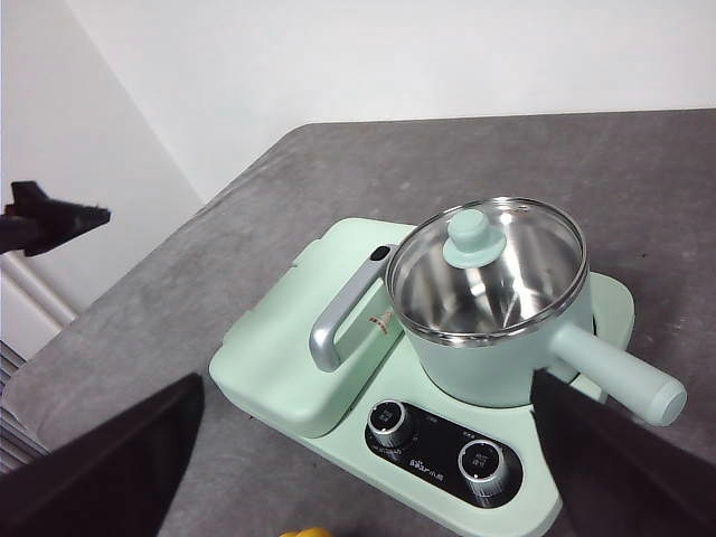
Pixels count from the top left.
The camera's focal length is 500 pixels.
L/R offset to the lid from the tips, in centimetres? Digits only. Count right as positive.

+9.8

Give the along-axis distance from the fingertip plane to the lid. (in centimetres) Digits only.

25.5

